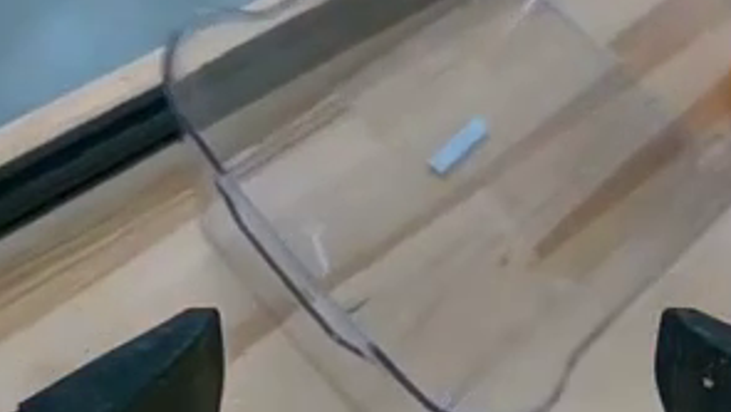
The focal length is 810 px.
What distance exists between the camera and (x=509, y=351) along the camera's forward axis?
1.160 feet

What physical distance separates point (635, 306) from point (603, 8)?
169mm

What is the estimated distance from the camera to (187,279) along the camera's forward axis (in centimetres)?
33.7

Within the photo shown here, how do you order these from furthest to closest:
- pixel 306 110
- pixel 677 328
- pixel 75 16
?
1. pixel 75 16
2. pixel 306 110
3. pixel 677 328

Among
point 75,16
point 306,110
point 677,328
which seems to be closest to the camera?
point 677,328

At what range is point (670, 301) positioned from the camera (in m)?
0.379

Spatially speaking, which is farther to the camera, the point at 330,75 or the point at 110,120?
the point at 330,75

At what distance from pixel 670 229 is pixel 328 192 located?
17.1cm

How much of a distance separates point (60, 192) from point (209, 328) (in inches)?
10.20

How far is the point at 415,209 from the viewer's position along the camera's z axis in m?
0.370

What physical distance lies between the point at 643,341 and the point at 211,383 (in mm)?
308

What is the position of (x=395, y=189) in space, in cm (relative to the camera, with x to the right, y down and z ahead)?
(1.4, -0.7, 37.2)

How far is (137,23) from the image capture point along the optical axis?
1384 millimetres

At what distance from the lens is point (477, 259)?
1.205 feet

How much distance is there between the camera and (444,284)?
35.9cm

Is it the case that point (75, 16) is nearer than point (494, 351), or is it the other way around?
point (494, 351)

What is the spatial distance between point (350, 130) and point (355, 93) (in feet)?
0.067

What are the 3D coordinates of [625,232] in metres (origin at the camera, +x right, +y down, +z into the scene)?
(0.127, 0.013, 0.388)

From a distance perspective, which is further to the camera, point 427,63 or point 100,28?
point 100,28

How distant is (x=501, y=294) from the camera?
36.3 centimetres

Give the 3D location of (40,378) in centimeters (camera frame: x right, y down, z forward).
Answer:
(-12.6, 6.7, 31.2)

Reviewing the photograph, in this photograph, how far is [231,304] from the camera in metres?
0.337

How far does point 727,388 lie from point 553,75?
34.4 cm
